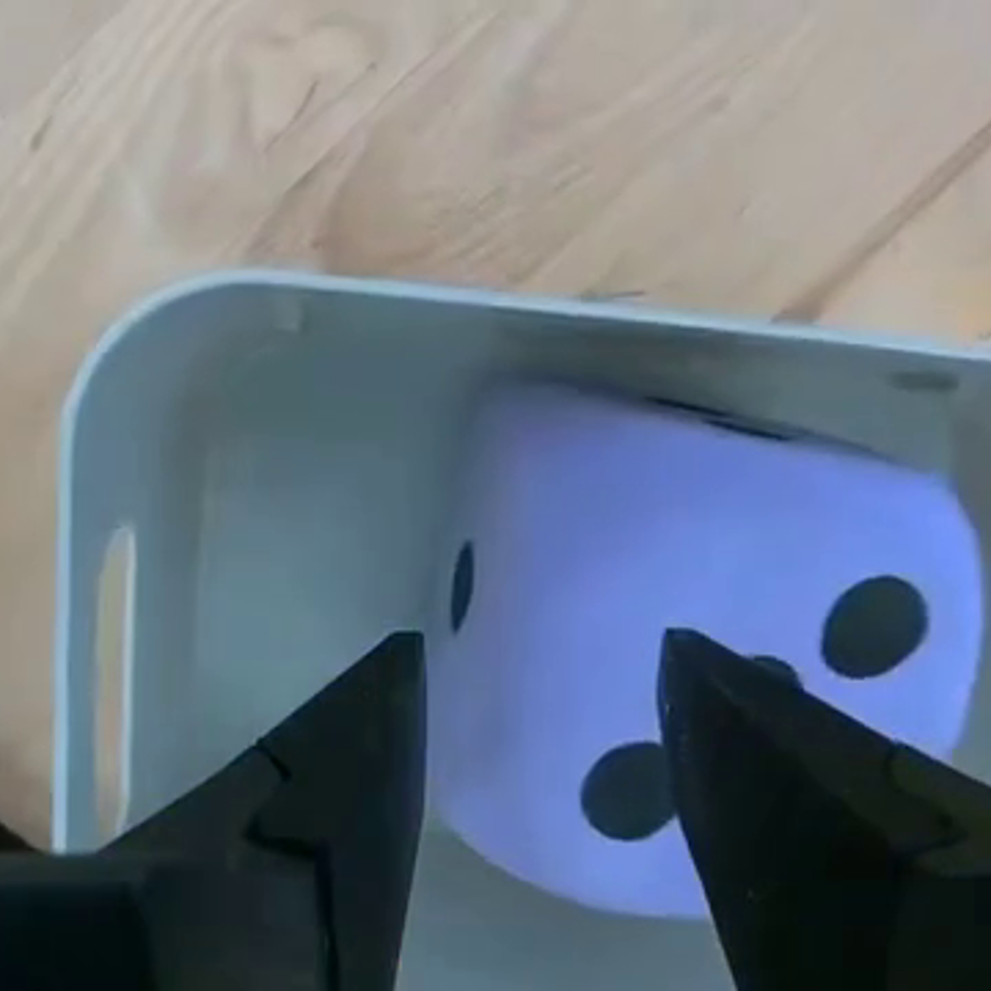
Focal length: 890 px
gripper axis vs the purple die located at 689,549: inside 2 inches?
[A] No
[B] Yes
[B] Yes
If you want to line up with the grey bin located at 199,496, is it a left or a right move?
[A] right
[B] left
[B] left
Please estimate how far the grey bin located at 199,496 lies ahead of the gripper tips along its pointing axis.
[A] 3.5 inches
[B] 11.1 inches
[C] 6.2 inches
[D] 19.9 inches
[A] 3.5 inches
